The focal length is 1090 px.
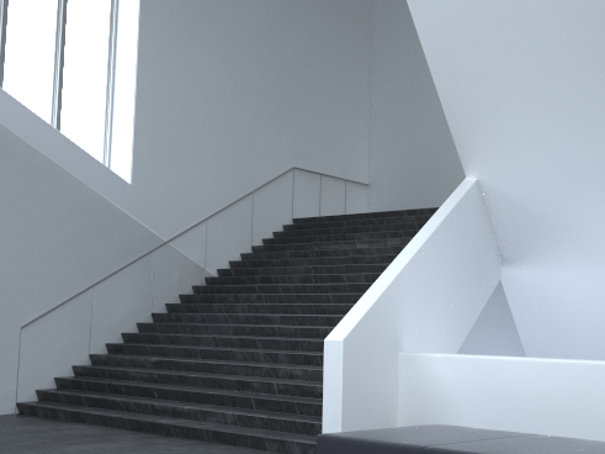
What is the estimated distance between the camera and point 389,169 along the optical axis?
25865 mm

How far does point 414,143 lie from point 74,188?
9.83 metres

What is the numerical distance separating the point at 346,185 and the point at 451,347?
10.2 meters

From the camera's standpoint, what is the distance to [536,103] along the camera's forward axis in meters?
14.6

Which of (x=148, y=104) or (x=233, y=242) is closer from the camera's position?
(x=148, y=104)

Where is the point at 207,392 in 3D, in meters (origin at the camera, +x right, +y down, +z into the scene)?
(-1.23, 2.15, 14.53)

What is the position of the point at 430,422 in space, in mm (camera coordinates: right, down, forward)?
(1523, 2307, 13046)

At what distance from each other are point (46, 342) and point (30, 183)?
2476 mm

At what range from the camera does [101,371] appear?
17.2 metres

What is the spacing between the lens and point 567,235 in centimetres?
1668

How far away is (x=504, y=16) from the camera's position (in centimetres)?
1358

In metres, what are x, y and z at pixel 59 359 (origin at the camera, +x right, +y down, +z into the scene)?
(-3.79, 2.06, 17.56)

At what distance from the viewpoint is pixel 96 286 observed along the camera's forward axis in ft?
60.0

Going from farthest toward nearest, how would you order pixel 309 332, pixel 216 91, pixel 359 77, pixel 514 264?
pixel 359 77 > pixel 216 91 > pixel 514 264 > pixel 309 332

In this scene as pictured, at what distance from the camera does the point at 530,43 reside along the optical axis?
13659 mm

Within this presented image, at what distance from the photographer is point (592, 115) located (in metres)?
14.0

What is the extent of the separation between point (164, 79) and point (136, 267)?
345 cm

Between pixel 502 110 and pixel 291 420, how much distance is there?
545 cm

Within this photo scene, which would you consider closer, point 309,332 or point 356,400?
point 356,400

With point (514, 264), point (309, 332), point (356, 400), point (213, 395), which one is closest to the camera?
point (356, 400)

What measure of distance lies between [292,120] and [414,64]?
3.80 metres

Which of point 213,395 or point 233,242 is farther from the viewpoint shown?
point 233,242

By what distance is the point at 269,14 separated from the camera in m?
22.8
